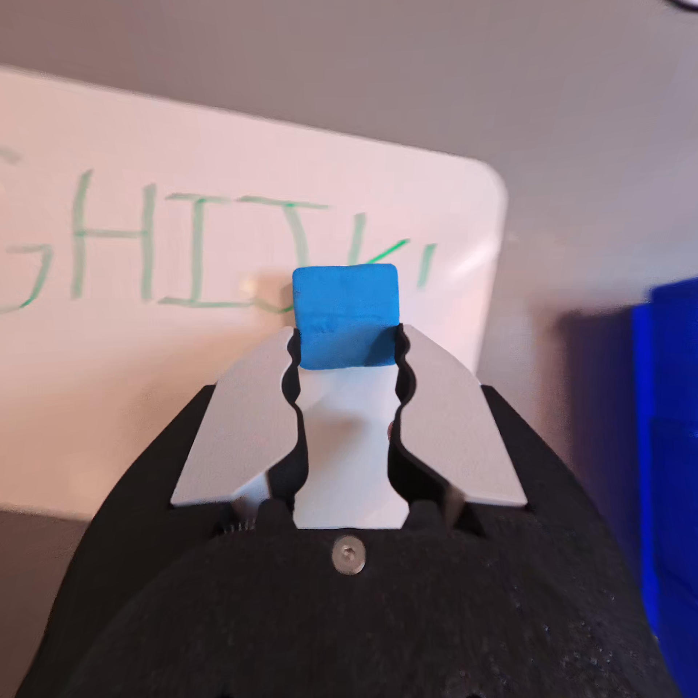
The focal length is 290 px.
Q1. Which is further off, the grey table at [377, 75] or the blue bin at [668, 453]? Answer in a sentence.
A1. Of the grey table at [377, 75] and the blue bin at [668, 453], the more distant from the viewpoint is the grey table.

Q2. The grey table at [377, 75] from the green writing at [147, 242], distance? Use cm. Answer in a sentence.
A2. A string stretched from the grey table at [377, 75] to the green writing at [147, 242] would measure 15.1 cm.

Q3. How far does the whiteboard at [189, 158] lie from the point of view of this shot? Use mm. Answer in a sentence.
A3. In camera coordinates, the whiteboard at [189, 158] has a depth of 155 mm.

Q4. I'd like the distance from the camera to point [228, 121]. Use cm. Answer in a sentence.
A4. The estimated depth of point [228, 121] from the camera is 15.5 cm.

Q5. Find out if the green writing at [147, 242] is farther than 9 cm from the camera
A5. Yes.

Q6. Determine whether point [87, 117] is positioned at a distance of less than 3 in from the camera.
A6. No.

